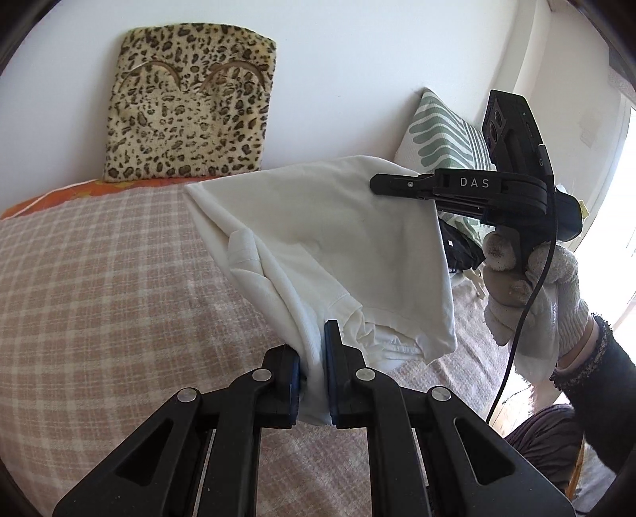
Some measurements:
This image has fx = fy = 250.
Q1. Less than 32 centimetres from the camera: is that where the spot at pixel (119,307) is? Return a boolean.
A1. true

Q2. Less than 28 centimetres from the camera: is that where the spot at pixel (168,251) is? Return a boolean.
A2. true

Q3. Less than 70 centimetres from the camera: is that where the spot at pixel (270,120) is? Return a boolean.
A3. true

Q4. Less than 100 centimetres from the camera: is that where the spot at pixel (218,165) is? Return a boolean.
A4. true

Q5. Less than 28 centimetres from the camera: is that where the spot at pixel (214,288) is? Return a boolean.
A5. true

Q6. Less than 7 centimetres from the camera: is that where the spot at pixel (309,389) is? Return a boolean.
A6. false

